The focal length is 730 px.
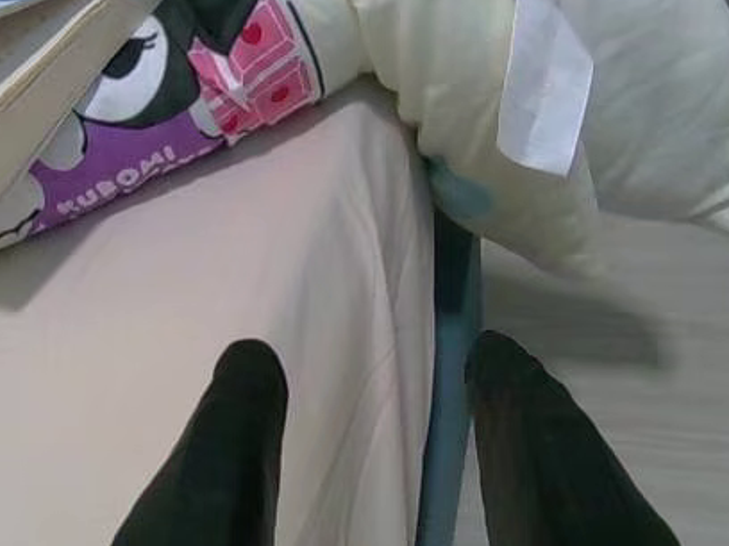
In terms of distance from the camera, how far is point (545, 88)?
0.981ft

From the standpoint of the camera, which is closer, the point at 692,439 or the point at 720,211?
the point at 720,211

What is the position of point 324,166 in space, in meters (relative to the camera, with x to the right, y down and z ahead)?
(-0.017, -0.045, 0.306)

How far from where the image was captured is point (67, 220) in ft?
0.97

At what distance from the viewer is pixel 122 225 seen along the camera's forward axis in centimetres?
29.4

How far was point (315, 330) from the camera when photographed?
0.26m

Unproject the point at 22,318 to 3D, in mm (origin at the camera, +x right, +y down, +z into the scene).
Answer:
(-130, 17, 267)

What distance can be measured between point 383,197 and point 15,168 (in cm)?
15.2

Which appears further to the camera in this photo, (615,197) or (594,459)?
(615,197)

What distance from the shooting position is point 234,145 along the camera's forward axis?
0.32 m

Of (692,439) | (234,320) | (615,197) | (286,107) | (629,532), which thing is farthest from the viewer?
(692,439)

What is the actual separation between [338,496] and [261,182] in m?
0.13

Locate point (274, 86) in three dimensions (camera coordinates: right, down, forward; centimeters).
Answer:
(-3.7, -7.6, 29.6)

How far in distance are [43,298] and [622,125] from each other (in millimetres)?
303

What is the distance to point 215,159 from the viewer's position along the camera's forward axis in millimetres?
315

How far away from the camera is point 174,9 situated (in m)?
0.28

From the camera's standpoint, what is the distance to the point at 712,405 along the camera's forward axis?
658 mm

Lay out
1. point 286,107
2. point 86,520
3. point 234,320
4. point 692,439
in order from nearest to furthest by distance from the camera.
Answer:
point 86,520
point 234,320
point 286,107
point 692,439

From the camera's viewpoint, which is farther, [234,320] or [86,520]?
[234,320]

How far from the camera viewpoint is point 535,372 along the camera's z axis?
9.1cm

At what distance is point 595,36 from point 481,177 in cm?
8.6

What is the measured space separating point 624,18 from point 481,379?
1.052 ft
